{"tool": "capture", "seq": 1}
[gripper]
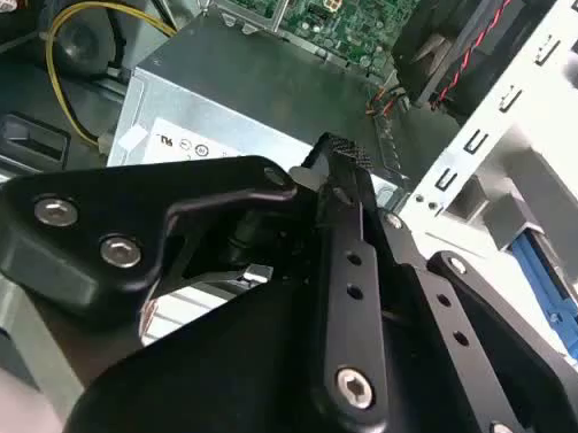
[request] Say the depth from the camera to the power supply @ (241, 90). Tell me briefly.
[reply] Roughly 0.230 meters from the viewpoint.
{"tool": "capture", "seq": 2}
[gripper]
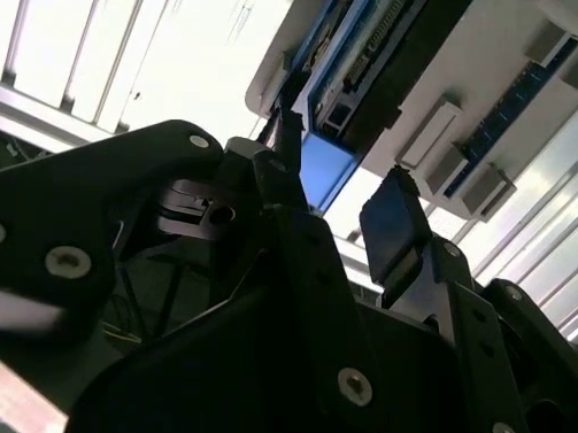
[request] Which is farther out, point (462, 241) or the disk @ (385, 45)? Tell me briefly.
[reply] Probably point (462, 241).
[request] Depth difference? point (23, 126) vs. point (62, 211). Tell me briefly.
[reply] 0.256 meters.
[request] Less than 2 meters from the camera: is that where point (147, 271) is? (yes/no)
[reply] Yes
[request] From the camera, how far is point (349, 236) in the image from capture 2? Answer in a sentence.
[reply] It's roughly 0.385 meters from the lens.
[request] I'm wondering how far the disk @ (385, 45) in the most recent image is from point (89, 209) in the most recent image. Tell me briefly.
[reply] Somewhere around 0.113 meters.
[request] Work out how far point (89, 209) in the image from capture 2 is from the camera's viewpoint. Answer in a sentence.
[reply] That's 0.076 meters.
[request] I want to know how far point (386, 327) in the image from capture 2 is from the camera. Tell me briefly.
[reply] Depth: 0.087 meters.
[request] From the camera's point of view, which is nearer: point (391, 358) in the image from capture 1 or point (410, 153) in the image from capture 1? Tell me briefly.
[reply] Point (391, 358) in the image from capture 1, I think.
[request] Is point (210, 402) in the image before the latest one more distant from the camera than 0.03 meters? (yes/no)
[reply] Yes
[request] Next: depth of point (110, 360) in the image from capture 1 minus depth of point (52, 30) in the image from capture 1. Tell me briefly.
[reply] Around -0.219 meters, I think.
